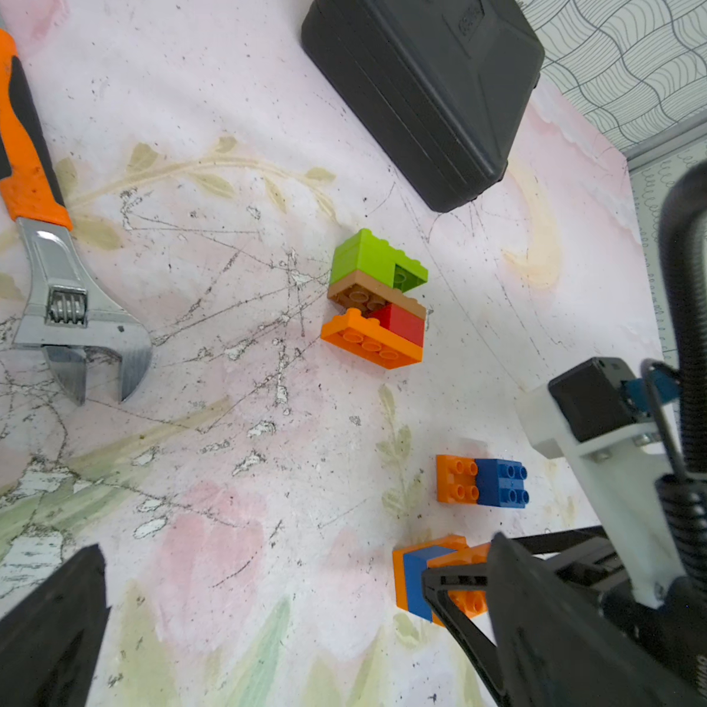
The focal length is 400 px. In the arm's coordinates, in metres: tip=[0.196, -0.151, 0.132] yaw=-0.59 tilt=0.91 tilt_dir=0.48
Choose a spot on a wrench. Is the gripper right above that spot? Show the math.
Wrench: pixel (73, 317)
Spot straight below the gripper: (167, 521)
Error right in the picture ≈ -0.053 m
Error up in the picture ≈ 0.085 m
Picture right, in the arm's axes = (cos(yaw), sin(yaw)) = (cos(-0.59), sin(-0.59)) = (0.831, -0.556)
Picture up, in the arm's axes = (-sin(yaw), cos(yaw)) = (0.556, 0.831)
Move = error right * picture right + error up * picture up = -0.053 * (0.831, -0.556) + 0.085 * (0.556, 0.831) = (0.003, 0.100) m
Goal = tip + move = (0.196, -0.151) + (0.003, 0.100) = (0.199, -0.051) m
Length of the move = sqrt(0.003^2 + 0.100^2) = 0.100 m
Lined up (within 0.02 m)? 0.100 >= 0.02, so no
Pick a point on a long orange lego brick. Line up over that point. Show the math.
Long orange lego brick: pixel (360, 334)
Spot straight below the gripper: (167, 521)
Error right in the picture ≈ 0.105 m
Error up in the picture ≈ 0.100 m
Picture right, in the arm's axes = (cos(yaw), sin(yaw)) = (cos(-0.59), sin(-0.59)) = (0.831, -0.556)
Picture up, in the arm's axes = (-sin(yaw), cos(yaw)) = (0.556, 0.831)
Move = error right * picture right + error up * picture up = 0.105 * (0.831, -0.556) + 0.100 * (0.556, 0.831) = (0.143, 0.025) m
Goal = tip + move = (0.196, -0.151) + (0.143, 0.025) = (0.339, -0.126) m
Length of the move = sqrt(0.143^2 + 0.025^2) = 0.145 m
Lined up before moving (within 0.02 m)? 0.145 >= 0.02, so no
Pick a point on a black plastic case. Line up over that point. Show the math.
Black plastic case: pixel (430, 67)
Spot straight below the gripper: (167, 521)
Error right in the picture ≈ 0.141 m
Error up in the picture ≈ 0.282 m
Picture right, in the arm's axes = (cos(yaw), sin(yaw)) = (cos(-0.59), sin(-0.59)) = (0.831, -0.556)
Picture up, in the arm's axes = (-sin(yaw), cos(yaw)) = (0.556, 0.831)
Move = error right * picture right + error up * picture up = 0.141 * (0.831, -0.556) + 0.282 * (0.556, 0.831) = (0.274, 0.156) m
Goal = tip + move = (0.196, -0.151) + (0.274, 0.156) = (0.470, 0.005) m
Length of the move = sqrt(0.274^2 + 0.156^2) = 0.315 m
Lined up before moving (within 0.02 m)? 0.315 >= 0.02, so no
